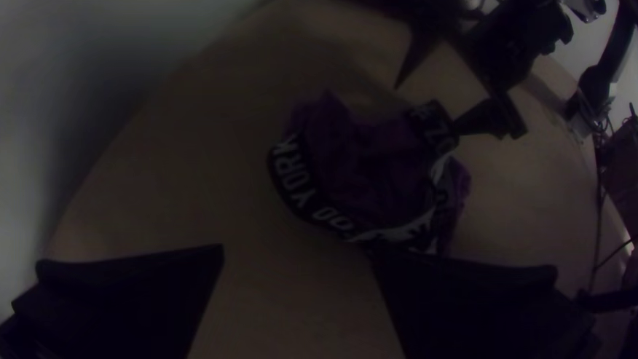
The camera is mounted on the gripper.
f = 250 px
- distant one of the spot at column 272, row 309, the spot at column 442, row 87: the spot at column 442, row 87
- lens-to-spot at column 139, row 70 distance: 38.1 cm
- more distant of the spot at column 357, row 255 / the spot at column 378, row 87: the spot at column 378, row 87
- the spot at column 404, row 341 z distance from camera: 7.4 cm
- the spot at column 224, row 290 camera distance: 21.8 cm
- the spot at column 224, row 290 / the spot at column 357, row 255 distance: 13.6 cm
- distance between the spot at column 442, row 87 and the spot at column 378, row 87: 10.1 cm
